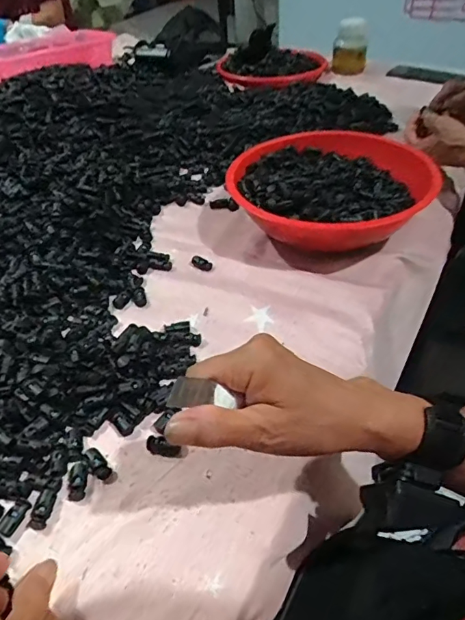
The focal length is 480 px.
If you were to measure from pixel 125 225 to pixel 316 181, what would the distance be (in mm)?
249

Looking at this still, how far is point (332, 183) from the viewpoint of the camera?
576 mm

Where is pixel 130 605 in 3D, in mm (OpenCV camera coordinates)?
(-67, 194, 314)

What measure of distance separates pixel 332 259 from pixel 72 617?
1.422 ft

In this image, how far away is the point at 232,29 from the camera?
256.8 centimetres

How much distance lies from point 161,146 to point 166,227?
196mm

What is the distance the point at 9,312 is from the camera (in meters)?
0.497

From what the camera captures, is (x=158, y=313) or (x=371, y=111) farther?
(x=371, y=111)

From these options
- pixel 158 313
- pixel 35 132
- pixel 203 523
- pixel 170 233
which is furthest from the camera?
pixel 35 132

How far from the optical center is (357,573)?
0.385 meters

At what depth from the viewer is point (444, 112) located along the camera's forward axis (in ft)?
2.158

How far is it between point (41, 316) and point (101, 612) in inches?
11.52

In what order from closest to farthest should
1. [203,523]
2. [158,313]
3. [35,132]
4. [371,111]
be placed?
[203,523]
[158,313]
[35,132]
[371,111]

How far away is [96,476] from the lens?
0.383 m

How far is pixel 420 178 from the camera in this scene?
2.097 feet

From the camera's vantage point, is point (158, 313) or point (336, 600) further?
point (158, 313)

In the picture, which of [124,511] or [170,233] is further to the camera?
[170,233]

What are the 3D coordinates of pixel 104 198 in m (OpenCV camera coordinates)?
(-0.166, -0.144, 0.622)

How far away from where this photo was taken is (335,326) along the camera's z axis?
484mm

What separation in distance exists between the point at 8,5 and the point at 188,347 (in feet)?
5.288

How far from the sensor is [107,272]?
553 mm

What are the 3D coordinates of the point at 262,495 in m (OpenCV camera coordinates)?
(0.023, 0.141, 0.365)

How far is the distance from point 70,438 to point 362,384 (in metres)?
0.243
